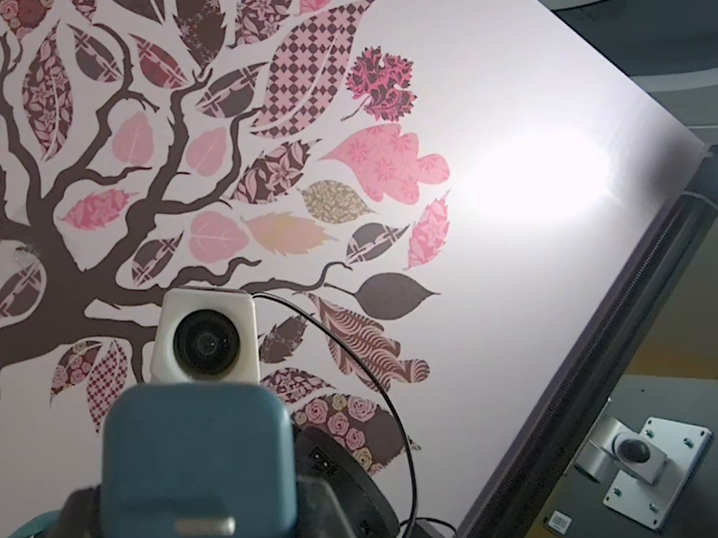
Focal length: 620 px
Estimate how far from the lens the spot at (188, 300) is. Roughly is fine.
20 centimeters
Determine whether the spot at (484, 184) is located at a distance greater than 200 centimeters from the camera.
no
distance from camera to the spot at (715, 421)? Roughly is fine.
79 centimeters
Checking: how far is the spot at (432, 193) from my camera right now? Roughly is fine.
77 centimeters
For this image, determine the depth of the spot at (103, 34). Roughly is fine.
63 centimeters
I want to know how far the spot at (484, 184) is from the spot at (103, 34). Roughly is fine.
47 centimeters
